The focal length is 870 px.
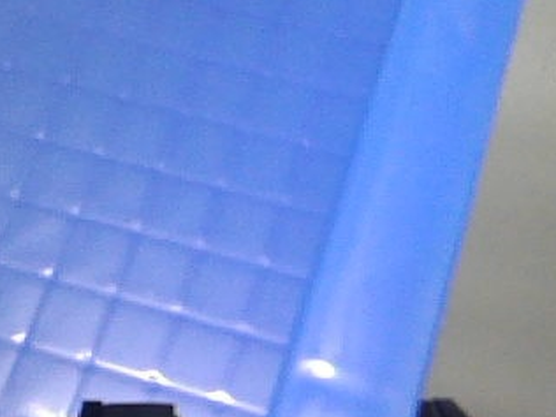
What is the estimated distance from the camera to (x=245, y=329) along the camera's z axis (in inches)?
10.08

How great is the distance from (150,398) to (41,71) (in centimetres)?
11.6

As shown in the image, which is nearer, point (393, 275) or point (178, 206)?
point (393, 275)

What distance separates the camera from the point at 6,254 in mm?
263

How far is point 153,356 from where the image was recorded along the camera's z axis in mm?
252

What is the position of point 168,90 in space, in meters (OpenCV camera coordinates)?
(-0.036, -0.039, 0.284)

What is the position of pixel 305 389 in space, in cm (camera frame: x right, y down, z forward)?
(0.4, 2.5, 11.8)

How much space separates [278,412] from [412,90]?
56mm

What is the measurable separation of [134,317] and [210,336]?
2.3cm

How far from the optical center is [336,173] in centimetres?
27.3

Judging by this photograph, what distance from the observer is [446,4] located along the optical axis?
14.8cm

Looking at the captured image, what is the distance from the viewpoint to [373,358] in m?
0.118

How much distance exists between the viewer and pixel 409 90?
0.140 meters

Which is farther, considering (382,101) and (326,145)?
(326,145)

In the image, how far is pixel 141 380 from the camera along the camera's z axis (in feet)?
0.817

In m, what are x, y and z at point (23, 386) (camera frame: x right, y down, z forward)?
(-0.073, 0.051, 0.248)

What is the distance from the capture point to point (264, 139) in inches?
10.98

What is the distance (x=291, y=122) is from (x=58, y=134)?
75mm

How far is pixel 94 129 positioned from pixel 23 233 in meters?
0.041

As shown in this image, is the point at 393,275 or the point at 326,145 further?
the point at 326,145

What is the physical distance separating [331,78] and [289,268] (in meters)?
0.067
